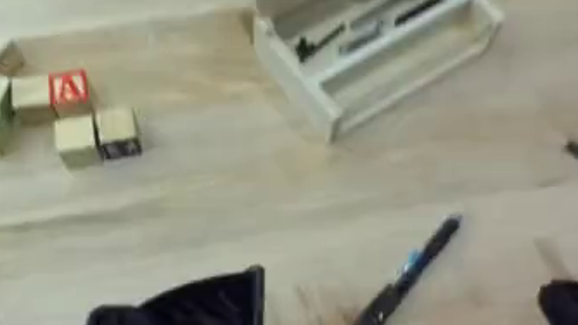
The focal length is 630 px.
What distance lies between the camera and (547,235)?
509mm

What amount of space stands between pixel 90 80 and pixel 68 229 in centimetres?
14.3

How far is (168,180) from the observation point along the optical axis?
516 millimetres

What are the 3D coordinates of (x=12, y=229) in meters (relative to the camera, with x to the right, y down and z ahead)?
(-0.219, 0.053, 0.489)

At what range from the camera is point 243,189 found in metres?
0.516

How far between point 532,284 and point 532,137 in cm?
13.3

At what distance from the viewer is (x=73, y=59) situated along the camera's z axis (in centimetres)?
57.1

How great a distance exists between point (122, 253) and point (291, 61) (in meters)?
0.207

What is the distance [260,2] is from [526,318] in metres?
0.322

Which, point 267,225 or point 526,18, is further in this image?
point 526,18

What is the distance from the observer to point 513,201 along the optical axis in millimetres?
522

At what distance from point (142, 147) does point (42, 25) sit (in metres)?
0.166

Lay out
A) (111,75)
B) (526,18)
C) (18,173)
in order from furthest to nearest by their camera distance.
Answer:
(526,18), (111,75), (18,173)

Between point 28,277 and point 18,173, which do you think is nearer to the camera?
point 28,277

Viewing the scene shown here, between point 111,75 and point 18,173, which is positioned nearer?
point 18,173

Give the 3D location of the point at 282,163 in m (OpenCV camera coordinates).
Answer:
(-0.005, 0.001, 0.529)

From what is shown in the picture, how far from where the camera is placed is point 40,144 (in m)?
0.528

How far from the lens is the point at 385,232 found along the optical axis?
1.651 ft

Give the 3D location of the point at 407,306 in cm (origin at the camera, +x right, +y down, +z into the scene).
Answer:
(9.0, 11.0, 47.5)

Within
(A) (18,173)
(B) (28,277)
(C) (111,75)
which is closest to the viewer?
(B) (28,277)

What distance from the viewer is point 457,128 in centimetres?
55.3

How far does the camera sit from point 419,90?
1.862 feet

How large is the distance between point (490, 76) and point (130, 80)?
320 mm
